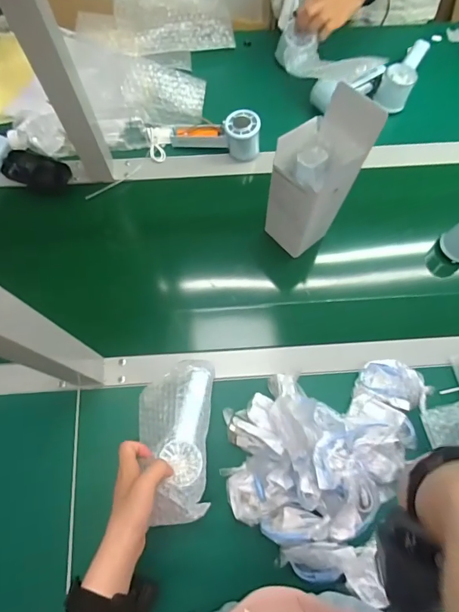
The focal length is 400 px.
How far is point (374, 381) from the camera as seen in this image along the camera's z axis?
22.33 inches

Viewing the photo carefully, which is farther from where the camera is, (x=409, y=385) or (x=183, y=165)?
(x=183, y=165)

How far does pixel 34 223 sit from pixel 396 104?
29.94 inches

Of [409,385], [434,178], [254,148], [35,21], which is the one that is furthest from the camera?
[434,178]

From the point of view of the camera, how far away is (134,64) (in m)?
0.670

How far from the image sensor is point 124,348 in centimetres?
105.4

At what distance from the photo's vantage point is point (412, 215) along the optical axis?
114.5cm

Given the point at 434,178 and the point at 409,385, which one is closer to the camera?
the point at 409,385

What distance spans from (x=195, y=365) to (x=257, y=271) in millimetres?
517

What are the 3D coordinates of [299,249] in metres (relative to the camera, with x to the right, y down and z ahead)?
(0.107, -0.086, 0.609)

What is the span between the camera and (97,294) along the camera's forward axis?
0.982m

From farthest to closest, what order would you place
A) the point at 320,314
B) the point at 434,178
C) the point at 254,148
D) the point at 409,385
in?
the point at 320,314 > the point at 434,178 > the point at 254,148 > the point at 409,385

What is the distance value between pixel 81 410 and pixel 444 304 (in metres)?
0.934

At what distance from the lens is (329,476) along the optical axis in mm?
484

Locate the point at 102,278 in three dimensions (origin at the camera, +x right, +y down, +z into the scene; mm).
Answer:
(-308, -67, 969)

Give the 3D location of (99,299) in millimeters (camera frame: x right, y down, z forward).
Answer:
(-321, -15, 987)

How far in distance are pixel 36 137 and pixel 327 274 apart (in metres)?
0.594

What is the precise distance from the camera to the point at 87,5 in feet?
2.414

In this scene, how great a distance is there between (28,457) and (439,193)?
1.177m

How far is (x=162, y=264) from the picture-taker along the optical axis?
102.0 centimetres

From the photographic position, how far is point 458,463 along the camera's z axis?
8.94 inches

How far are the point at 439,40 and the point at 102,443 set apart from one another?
0.943 metres

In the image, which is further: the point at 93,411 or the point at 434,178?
the point at 434,178
